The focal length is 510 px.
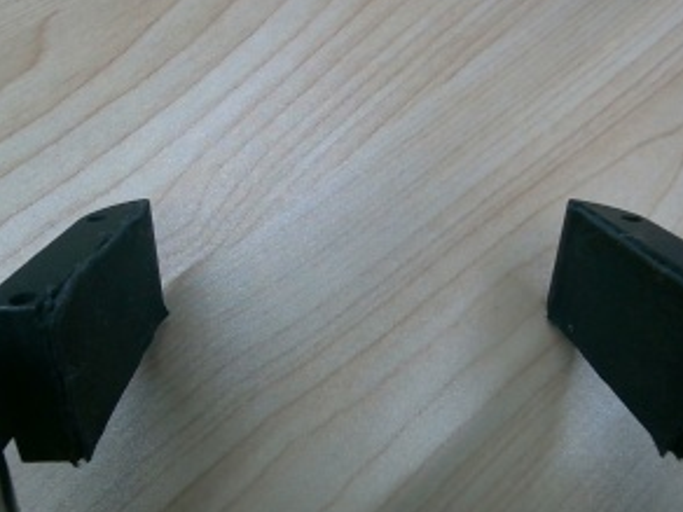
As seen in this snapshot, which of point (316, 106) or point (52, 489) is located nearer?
point (52, 489)

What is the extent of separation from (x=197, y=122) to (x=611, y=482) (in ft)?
0.368

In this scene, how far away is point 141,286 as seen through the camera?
8.2cm

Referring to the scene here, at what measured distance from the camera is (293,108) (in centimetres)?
12.0

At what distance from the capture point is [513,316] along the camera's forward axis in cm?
10.3

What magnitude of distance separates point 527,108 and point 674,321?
2.90 inches

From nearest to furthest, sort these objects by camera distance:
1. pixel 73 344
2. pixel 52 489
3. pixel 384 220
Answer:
pixel 73 344 < pixel 52 489 < pixel 384 220

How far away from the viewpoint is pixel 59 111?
4.62 inches

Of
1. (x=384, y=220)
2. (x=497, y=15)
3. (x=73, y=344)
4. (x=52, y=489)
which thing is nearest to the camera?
(x=73, y=344)

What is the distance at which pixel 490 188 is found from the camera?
11.4 cm

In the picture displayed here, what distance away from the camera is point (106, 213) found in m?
0.081

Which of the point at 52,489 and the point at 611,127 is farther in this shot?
the point at 611,127

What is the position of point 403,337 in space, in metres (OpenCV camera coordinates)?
(0.012, 0.016, 0.101)

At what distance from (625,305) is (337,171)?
6.4 centimetres

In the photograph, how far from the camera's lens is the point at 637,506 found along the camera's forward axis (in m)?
0.091

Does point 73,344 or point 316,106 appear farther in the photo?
point 316,106

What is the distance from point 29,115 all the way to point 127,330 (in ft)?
0.238

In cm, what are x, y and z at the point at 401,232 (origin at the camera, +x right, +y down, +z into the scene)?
(1.3, -0.5, 10.9)

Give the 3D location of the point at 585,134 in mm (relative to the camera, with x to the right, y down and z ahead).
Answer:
(57, -29, 120)

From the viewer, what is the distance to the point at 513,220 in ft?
0.365

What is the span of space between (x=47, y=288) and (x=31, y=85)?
0.086 metres

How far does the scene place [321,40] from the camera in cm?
12.8
